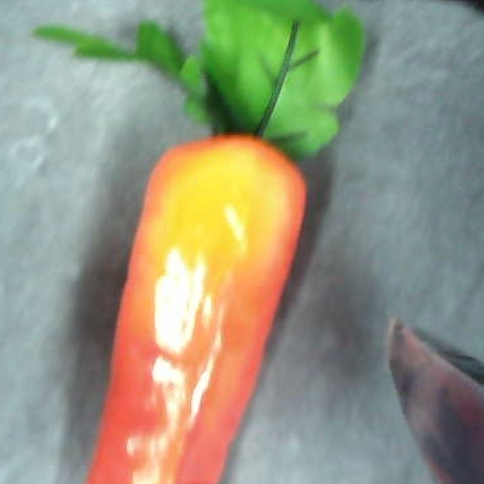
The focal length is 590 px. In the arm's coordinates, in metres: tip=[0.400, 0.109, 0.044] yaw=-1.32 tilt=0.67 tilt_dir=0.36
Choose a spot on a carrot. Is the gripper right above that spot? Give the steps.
Carrot: pixel (203, 289)
Where the gripper would land: (186, 336)
Error right in the image: about 0.004 m
Error up in the image: about 0.009 m
Image right, in the arm's axes = (cos(yaw), sin(yaw)) = (cos(-1.32), sin(-1.32)) = (0.248, -0.969)
Image up, in the arm's axes = (-sin(yaw), cos(yaw)) = (0.969, 0.248)
Move = error right * image right + error up * image up = 0.004 * (0.248, -0.969) + 0.009 * (0.969, 0.248) = (0.010, -0.002) m
Goal = tip + move = (0.400, 0.109) + (0.010, -0.002) = (0.410, 0.107) m
Distance to move = sqrt(0.010^2 + (-0.002)^2) = 0.010 m
Lined up (within 0.02 m)? 0.010 < 0.02, so yes
